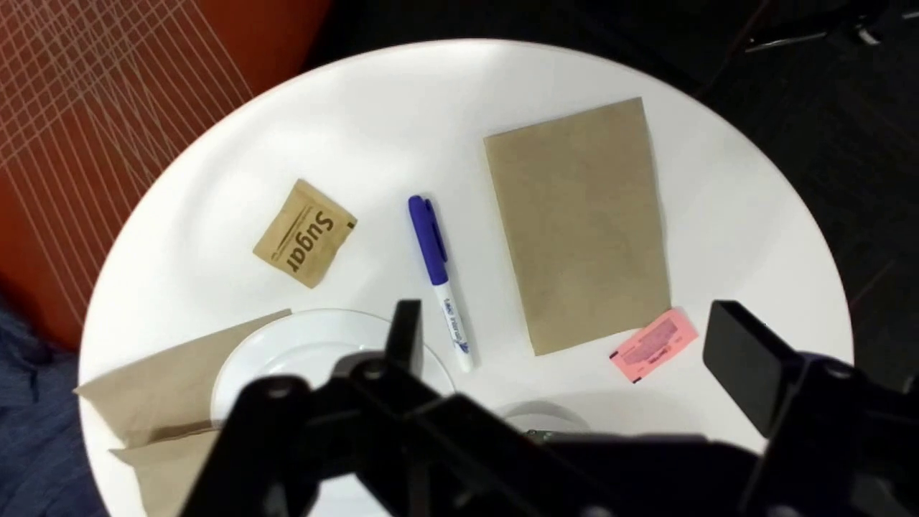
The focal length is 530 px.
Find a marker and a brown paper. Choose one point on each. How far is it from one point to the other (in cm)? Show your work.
Marker: pixel (419, 205), depth ≈ 35.3 cm
Brown paper: pixel (569, 164), depth ≈ 35.3 cm
Offset across the image ≈ 10.4 cm
Depth offset = 35.3 - 35.3 = 0.0 cm
Straight-line distance = sqrt(offset across the image^2 + depth offset^2) = sqrt(10.4^2 + 0.0^2) = 10.4 cm
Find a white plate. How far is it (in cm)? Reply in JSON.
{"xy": [301, 343], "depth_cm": 38.7}
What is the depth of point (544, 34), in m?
1.054
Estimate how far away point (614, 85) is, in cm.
33.9
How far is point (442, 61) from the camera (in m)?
0.330
